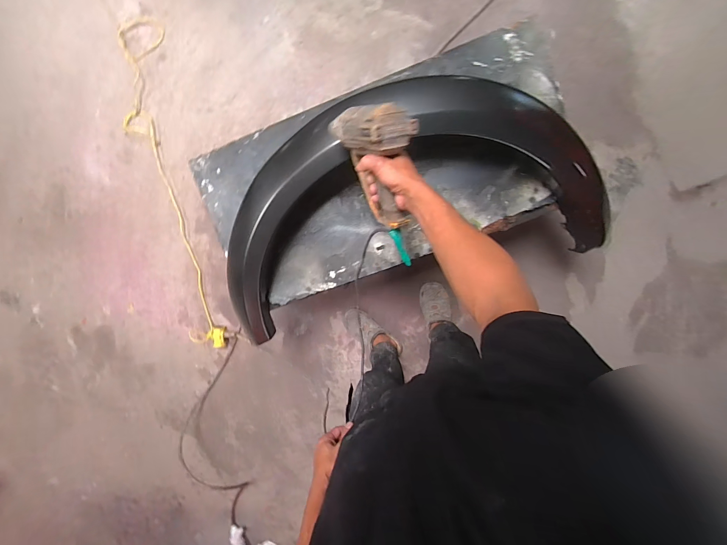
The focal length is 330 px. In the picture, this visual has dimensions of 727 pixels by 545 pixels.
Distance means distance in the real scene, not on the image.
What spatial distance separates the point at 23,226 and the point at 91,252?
31.3 centimetres

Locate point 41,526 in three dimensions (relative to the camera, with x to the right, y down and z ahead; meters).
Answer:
(-1.448, 1.144, 1.469)

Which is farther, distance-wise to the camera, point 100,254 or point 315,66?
point 100,254

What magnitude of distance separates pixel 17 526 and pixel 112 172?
1651 millimetres

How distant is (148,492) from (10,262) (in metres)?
1.163

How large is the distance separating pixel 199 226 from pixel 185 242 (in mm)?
92

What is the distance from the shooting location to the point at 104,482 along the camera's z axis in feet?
4.706

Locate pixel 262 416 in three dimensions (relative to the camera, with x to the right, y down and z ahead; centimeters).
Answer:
(-43.9, 62.8, 141.7)

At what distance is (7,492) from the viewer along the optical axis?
1488 millimetres

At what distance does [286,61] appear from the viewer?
4.072 feet

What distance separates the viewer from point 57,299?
142.3 centimetres

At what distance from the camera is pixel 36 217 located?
4.520 feet

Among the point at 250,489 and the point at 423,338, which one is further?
the point at 250,489

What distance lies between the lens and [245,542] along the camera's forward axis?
4.594 feet

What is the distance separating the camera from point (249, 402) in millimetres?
1414

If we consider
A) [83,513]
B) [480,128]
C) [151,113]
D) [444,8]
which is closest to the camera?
[480,128]

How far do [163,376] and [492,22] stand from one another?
188.2 cm

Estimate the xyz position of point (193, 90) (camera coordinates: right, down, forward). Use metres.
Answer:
(-0.665, -0.711, 1.273)

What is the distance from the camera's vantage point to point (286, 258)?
3.087 feet

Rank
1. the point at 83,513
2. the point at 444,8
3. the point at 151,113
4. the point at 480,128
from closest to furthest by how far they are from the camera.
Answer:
1. the point at 480,128
2. the point at 444,8
3. the point at 151,113
4. the point at 83,513

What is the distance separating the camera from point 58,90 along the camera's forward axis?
4.315 ft

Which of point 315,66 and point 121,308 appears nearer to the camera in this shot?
point 315,66

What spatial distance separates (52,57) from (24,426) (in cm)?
159.7
